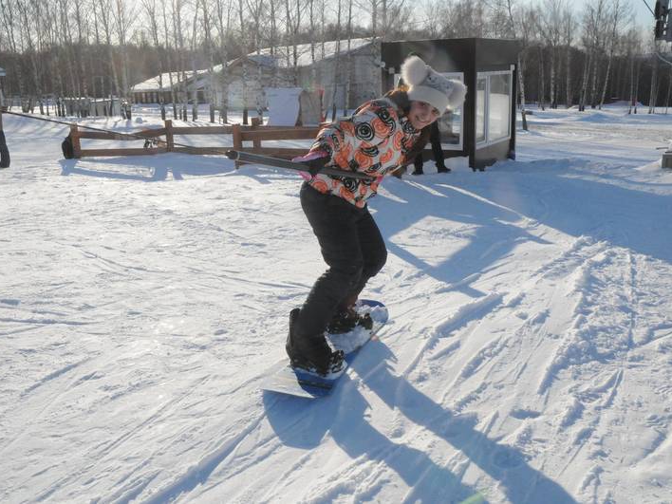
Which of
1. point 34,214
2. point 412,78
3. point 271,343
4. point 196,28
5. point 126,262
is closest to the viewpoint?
point 412,78

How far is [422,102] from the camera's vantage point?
278cm

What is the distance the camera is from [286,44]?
32948 millimetres

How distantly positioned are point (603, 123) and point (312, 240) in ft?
88.5

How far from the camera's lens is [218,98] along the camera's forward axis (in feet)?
147

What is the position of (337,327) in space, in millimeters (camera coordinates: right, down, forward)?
(8, 452, 3388)

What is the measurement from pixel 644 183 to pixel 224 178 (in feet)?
22.0

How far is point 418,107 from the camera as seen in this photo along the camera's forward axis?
2798 mm

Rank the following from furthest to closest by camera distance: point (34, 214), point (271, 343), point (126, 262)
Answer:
point (34, 214) > point (126, 262) > point (271, 343)

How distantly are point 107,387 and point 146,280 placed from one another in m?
1.88

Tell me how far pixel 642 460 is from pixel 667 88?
2207 inches

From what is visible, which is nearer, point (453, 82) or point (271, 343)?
point (453, 82)

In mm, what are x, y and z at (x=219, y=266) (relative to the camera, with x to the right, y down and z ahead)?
(-1060, 130, 5159)

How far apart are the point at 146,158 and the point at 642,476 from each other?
12.2 metres

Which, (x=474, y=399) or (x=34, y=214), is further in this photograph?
(x=34, y=214)

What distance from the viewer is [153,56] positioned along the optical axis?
217ft

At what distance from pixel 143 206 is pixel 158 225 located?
1.23 metres

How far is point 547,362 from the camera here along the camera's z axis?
316 cm

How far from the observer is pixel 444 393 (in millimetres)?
2879

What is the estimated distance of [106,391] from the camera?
2934mm

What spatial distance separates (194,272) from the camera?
4.97 meters

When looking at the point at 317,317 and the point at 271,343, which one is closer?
the point at 317,317

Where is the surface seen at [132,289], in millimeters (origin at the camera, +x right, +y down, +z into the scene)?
(-1628, 304, 4515)
